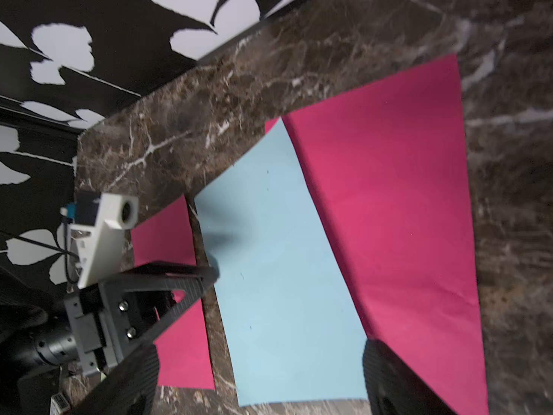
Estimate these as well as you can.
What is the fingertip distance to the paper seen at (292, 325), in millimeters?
Around 131 mm to the paper seen at (292, 325).
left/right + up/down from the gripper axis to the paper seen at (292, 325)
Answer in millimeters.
In the gripper's frame, pointing the fingers straight at the paper seen at (292, 325) calls for a shift of 29 mm to the right and 93 mm down.
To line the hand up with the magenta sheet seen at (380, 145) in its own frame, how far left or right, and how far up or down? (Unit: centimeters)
Go 8.6 cm to the right and 4.3 cm up.
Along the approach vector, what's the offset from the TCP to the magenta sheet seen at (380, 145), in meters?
The magenta sheet seen at (380, 145): 0.118 m.
